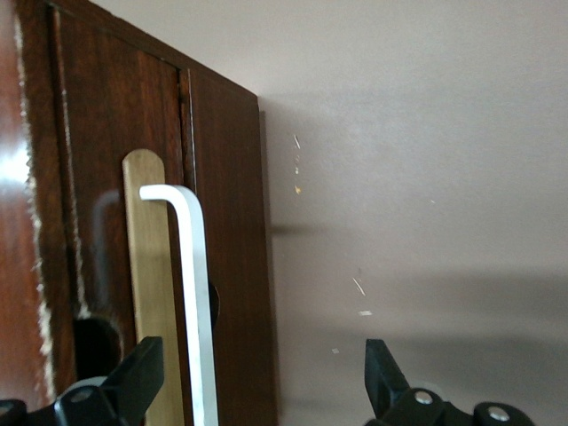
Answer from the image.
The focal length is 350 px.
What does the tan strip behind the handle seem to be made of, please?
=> It seems to be made of wood.
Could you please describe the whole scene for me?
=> A dark brown cabinet with worn, chipped edges stands on the left, with a pale handle mounted on a light tan strip. To its right is a plain greyish wall with a few small marks and chips. Two black gripper fingers show at the bottom of the view.
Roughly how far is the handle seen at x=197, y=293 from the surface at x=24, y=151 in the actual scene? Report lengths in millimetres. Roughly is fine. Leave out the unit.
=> 98
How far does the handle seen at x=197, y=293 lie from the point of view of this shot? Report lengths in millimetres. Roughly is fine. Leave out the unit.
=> 178
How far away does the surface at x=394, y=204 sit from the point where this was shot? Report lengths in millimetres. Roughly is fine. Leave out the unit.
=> 288
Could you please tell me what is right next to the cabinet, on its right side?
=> A greyish wall
